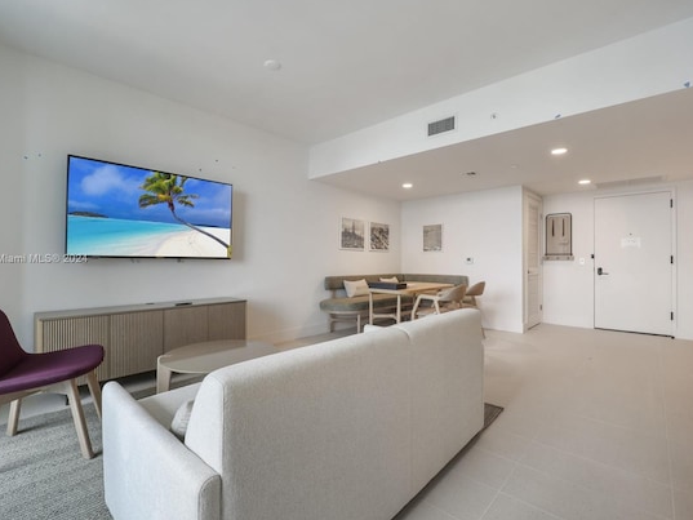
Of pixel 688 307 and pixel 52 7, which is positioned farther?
pixel 688 307

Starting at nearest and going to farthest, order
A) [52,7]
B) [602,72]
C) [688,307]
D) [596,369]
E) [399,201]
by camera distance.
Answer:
[52,7] → [602,72] → [596,369] → [688,307] → [399,201]

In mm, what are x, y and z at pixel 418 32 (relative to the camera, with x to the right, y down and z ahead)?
(543, -1728, 2517)

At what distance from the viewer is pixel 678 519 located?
155cm

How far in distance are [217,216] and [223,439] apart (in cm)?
335

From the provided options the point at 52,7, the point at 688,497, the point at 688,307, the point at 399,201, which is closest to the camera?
the point at 688,497

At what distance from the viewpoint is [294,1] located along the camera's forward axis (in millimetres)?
2203

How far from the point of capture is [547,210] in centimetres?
618

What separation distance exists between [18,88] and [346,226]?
4207 mm

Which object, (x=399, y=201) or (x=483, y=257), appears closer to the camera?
(x=483, y=257)

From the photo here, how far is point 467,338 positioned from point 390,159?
2669 millimetres

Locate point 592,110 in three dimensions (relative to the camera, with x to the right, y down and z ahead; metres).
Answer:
(1.98, -1.21, 2.72)

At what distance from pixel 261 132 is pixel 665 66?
3.97 meters

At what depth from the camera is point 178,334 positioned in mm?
3179

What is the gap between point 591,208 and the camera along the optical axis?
570 cm

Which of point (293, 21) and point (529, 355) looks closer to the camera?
point (293, 21)

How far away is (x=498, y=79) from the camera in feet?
10.4

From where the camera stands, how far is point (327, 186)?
5364 mm

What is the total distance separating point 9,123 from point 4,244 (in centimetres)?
101

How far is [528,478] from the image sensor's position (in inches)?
71.4

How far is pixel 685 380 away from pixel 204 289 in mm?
5046

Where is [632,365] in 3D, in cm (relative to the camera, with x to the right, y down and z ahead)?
(312, 115, 371)

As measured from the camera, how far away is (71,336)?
2.58 metres
